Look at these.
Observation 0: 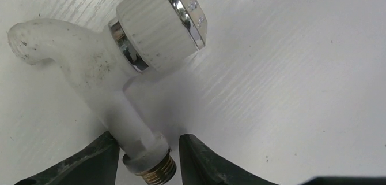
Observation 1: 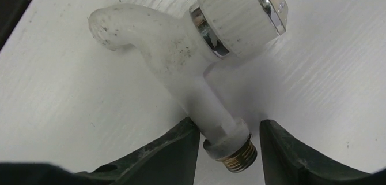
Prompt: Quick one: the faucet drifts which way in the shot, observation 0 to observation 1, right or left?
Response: Right.

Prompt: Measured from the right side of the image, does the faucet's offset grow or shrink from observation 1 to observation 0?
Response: Grow.

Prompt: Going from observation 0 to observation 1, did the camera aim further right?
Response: No.

